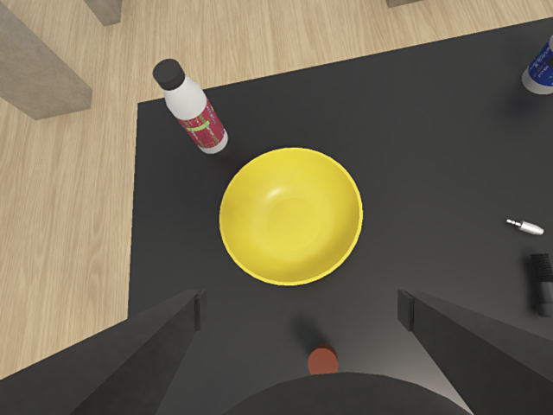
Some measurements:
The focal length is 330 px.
Compute the norm of the vector from the bottle located at (x=190, y=106) to the cylinder located at (x=323, y=360). Give it in cm. -> approximately 29.4 centimetres
Depth-wise, how much farther is the spot at (x=20, y=189) than the spot at (x=274, y=340) (cm)? -> approximately 112.4 centimetres
Depth estimate for the cylinder located at (x=323, y=360), please. Give it in cm. -> approximately 29.3 centimetres
Please report the distance between the lens and the bowl located at (x=290, y=216). Give it in cm. -> approximately 40.5 centimetres
The spot at (x=512, y=314) and the spot at (x=313, y=46): which of them is farther from the lens? -> the spot at (x=313, y=46)
